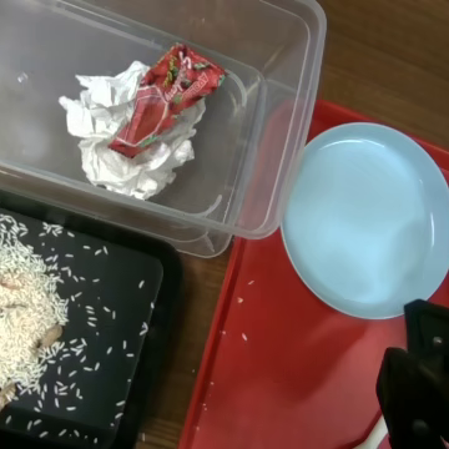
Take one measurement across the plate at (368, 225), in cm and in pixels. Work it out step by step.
Actual size ≈ 18.5 cm
Edge pixels: (344, 312), (401, 132)
Size in the image = √((401 − 344)² + (312 − 132)²) = 189 px
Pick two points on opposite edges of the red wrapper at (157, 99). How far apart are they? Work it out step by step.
Actual size ≈ 4.1 cm
Edge pixels: (140, 81), (175, 117)
Size in the image = √((175 − 140)² + (117 − 81)²) = 50 px
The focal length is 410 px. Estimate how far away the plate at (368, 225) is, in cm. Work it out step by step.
Distance from the camera = focal length × actual size / size in the image = 410 × 18.5 / 189 = 40.1 cm
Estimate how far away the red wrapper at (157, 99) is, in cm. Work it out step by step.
Distance from the camera = focal length × actual size / size in the image = 410 × 4.1 / 50 = 33.6 cm
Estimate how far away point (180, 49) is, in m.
0.360
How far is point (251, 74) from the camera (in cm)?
38.3
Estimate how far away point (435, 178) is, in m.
0.398
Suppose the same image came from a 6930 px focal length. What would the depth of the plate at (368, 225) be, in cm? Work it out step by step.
Distance from the camera = focal length × actual size / size in the image = 6930 × 18.5 / 189 = 678.3 cm
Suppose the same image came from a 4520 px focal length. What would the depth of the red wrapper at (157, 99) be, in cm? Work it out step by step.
Distance from the camera = focal length × actual size / size in the image = 4520 × 4.1 / 50 = 370.6 cm
